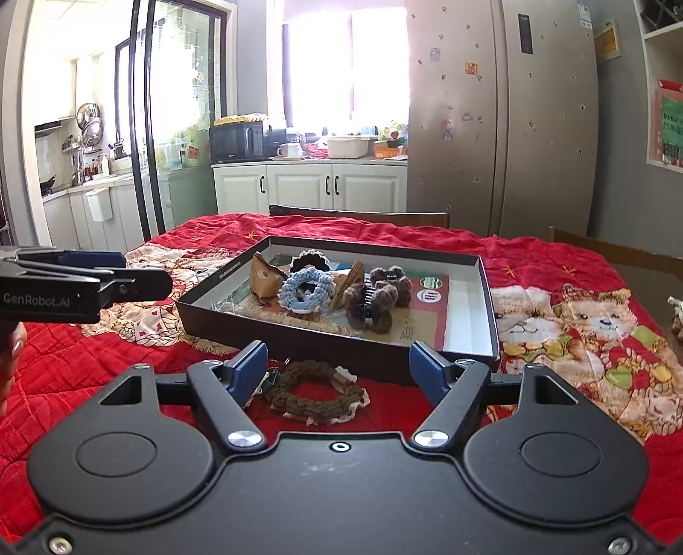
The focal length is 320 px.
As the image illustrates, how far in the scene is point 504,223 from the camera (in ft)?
4.248

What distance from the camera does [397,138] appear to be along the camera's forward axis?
1.805m

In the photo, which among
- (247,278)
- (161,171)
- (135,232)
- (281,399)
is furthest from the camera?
(135,232)

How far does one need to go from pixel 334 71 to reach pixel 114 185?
2.086m

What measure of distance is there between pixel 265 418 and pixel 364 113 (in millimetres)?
2198

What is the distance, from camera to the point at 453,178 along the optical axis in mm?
1303

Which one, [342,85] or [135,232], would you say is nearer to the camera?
[342,85]

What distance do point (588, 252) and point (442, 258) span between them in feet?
1.196

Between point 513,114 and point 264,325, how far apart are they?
1355 millimetres

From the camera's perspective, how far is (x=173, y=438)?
5.0 centimetres

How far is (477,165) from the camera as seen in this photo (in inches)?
48.92

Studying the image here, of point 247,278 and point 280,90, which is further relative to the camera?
point 280,90

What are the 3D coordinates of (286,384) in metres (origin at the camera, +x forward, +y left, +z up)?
(0.244, 0.043, -0.094)

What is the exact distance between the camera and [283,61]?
2.053 m

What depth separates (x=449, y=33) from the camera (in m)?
1.031

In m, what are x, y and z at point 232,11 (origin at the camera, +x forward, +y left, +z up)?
(1.809, 0.859, 2.063)

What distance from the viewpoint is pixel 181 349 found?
296mm

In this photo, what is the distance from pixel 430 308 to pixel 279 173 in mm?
1774

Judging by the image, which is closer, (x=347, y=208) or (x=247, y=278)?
(x=247, y=278)

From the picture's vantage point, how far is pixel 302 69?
6.723ft

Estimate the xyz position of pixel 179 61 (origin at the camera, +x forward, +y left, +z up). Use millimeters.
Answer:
(1695, 1142, 1480)

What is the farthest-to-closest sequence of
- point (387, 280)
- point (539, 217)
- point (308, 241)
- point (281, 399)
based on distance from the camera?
point (539, 217) > point (308, 241) > point (387, 280) > point (281, 399)

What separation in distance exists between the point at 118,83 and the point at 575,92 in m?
4.202
